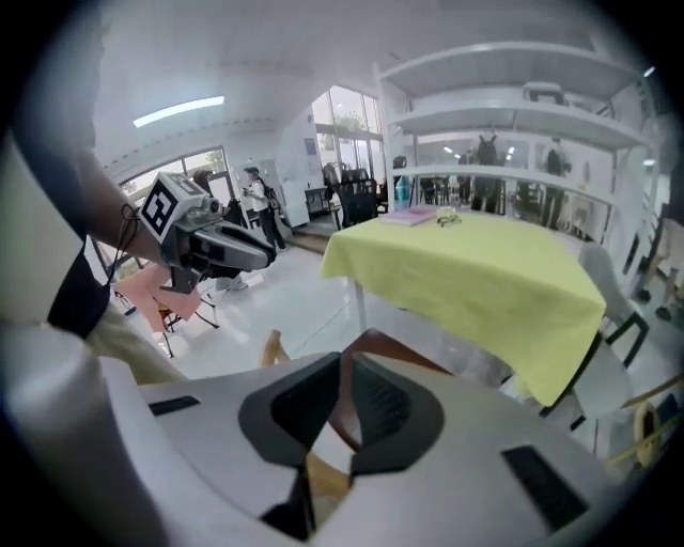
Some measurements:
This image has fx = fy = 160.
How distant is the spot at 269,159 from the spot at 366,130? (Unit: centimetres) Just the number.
392

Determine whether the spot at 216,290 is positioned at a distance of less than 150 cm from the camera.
no

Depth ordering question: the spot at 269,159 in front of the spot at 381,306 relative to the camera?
no

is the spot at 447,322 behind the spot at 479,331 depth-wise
yes

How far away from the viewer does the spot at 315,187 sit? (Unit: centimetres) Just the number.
401

